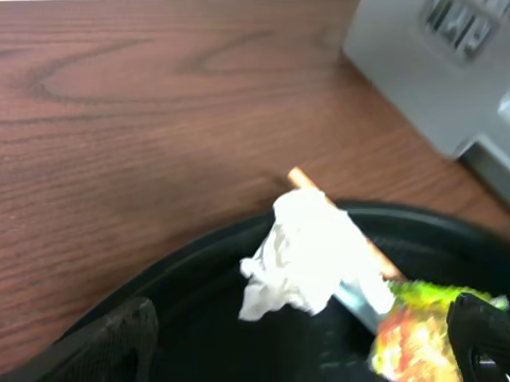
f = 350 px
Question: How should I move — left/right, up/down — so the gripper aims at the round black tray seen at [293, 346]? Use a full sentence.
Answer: Before approaching the round black tray, the arm must first move 0.004 m to the left and 0.068 m down.

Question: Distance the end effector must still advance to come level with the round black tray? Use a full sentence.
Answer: The remaining forward travel before the fingers are even with the round black tray is 0.045 m.

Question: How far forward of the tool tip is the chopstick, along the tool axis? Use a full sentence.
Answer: To be level with the chopstick, the gripper must still advance 0.105 m.

